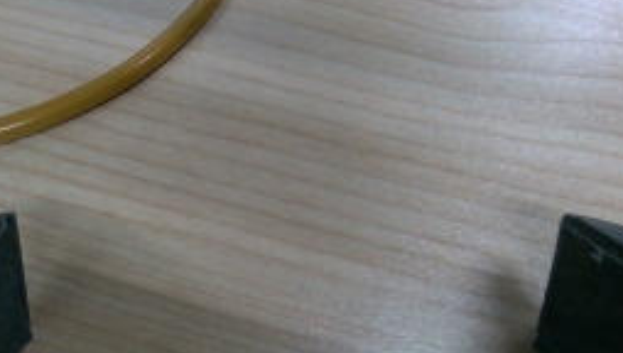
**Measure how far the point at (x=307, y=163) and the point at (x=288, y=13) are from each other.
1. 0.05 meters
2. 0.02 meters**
1

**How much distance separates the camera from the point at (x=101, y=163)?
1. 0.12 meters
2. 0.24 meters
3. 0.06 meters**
1

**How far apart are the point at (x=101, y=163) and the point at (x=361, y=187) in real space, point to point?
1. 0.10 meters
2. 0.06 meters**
2

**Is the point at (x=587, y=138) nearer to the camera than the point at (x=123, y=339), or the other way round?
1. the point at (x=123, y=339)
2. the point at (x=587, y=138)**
1

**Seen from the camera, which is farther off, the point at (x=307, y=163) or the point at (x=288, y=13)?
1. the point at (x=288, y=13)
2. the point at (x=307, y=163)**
1

